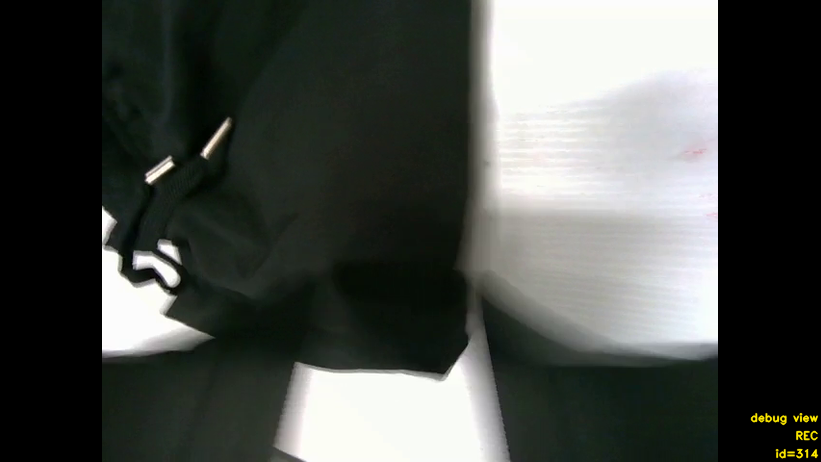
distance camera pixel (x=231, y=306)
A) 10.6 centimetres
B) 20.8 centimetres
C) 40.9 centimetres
B)
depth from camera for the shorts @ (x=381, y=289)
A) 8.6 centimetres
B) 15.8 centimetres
B)
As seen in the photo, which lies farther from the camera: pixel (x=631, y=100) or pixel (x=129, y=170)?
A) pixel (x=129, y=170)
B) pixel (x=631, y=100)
A)
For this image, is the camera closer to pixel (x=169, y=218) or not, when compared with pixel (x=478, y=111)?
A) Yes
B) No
B)
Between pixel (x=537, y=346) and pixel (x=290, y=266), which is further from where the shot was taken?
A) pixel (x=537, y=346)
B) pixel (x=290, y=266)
B)
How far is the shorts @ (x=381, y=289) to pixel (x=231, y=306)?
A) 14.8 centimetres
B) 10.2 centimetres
B)
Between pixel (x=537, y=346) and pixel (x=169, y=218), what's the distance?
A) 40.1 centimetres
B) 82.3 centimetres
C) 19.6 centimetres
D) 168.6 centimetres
C)
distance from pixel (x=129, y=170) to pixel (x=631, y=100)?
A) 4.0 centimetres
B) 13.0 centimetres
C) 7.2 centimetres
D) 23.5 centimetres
D)
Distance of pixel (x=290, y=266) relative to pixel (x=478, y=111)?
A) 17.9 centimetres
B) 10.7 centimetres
B)
